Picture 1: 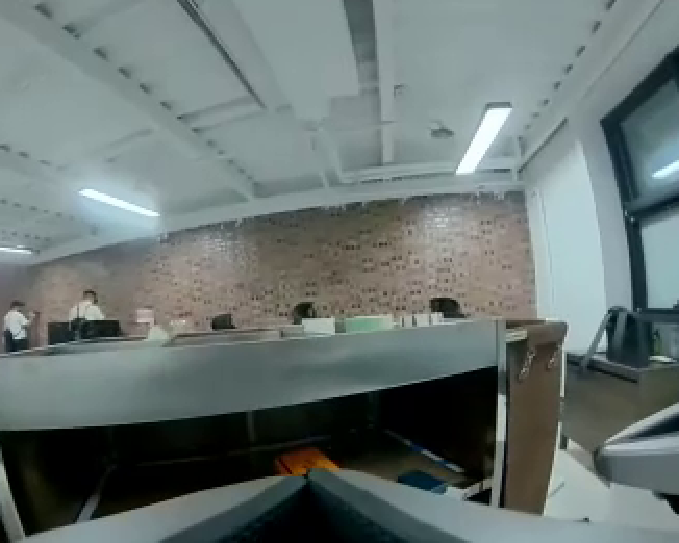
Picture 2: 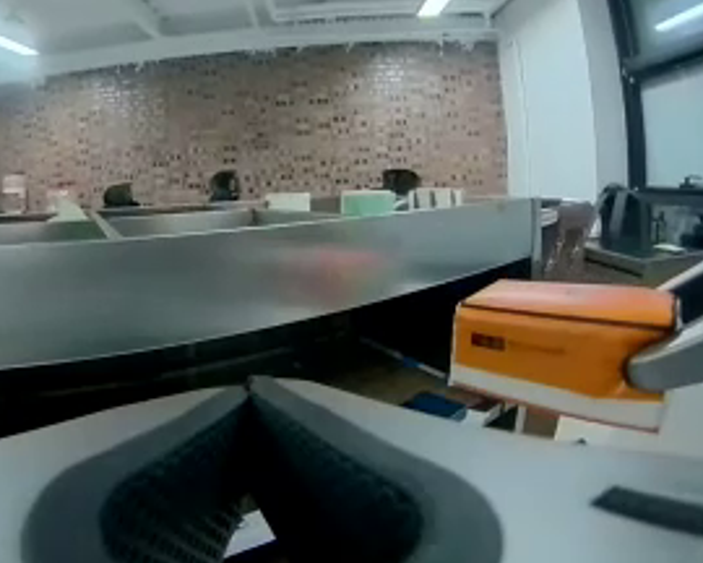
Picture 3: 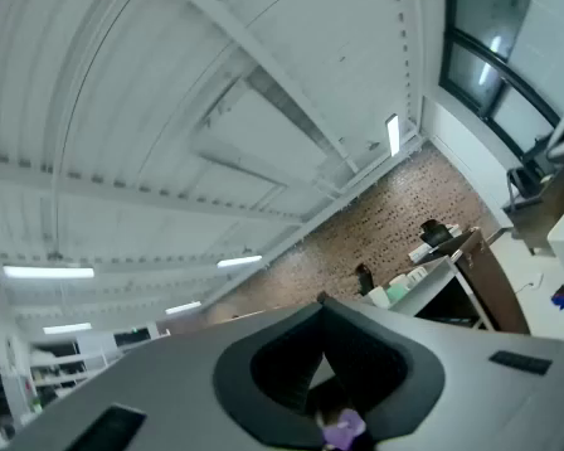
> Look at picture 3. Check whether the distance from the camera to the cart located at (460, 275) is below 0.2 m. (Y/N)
N
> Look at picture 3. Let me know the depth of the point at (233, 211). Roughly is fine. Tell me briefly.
Somewhere near 2.9 m.
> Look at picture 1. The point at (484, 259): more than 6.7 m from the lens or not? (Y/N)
N
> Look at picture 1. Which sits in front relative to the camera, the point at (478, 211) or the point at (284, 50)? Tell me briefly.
The point at (284, 50) is in front.
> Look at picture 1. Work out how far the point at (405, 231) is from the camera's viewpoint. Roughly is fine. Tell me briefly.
Estimated at 4.0 m.
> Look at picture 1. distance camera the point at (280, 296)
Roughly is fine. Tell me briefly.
Its depth is about 4.0 m.
